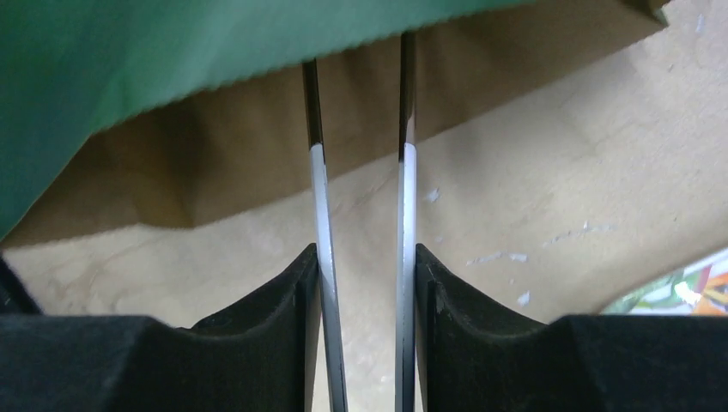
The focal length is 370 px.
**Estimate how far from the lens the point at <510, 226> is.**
About 19.0 cm.

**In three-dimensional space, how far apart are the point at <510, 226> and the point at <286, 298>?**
Estimated: 13.7 cm.

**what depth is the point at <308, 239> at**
20.2 cm.

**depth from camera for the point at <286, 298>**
Somewhere near 8.8 cm.

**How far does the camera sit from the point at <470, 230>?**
19.2 cm, roughly.

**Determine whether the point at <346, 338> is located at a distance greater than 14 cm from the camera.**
yes

